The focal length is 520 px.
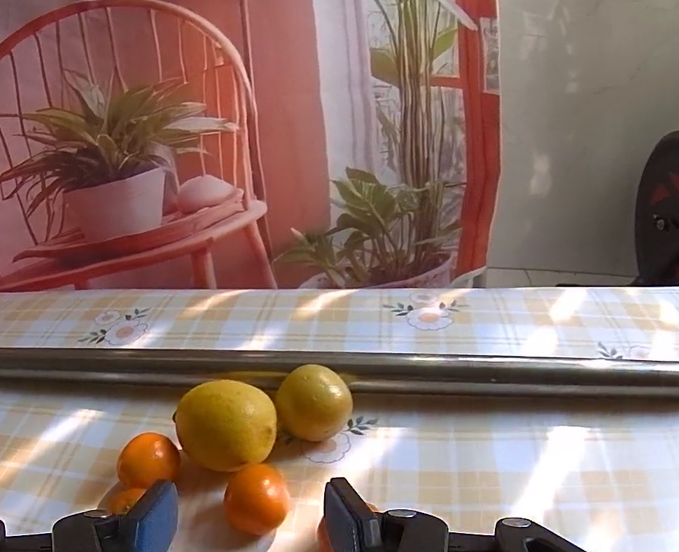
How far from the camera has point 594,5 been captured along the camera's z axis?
3.696 feet

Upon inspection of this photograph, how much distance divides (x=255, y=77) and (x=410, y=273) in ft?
1.548

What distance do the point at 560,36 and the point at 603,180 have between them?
0.413 meters

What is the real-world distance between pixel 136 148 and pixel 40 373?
383 mm

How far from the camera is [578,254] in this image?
57.18 inches

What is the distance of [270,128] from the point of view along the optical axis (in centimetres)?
75.9

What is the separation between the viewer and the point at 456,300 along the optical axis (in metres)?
0.474

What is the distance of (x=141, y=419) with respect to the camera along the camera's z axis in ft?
1.125

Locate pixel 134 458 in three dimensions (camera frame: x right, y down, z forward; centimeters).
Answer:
(-11.9, 10.5, 27.5)

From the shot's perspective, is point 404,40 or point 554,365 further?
point 404,40

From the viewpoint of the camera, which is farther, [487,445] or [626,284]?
[626,284]

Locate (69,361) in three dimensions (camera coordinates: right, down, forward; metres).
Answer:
(-0.211, 0.063, 0.369)

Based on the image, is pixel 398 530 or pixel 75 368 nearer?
pixel 398 530

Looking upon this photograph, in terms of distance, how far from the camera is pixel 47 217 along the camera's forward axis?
2.072ft

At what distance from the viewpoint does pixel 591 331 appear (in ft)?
1.378

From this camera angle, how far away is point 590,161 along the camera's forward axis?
132.6cm

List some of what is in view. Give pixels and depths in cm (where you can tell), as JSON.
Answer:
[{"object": "checked tablecloth", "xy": [554, 507], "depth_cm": 26.8}, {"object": "small orange", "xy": [257, 497], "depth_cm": 25.2}, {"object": "smaller lemon", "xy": [315, 403], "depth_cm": 30.7}, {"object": "large lemon", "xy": [227, 425], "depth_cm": 28.1}, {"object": "long metal pole", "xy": [275, 365]}]

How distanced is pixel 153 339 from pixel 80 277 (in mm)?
329
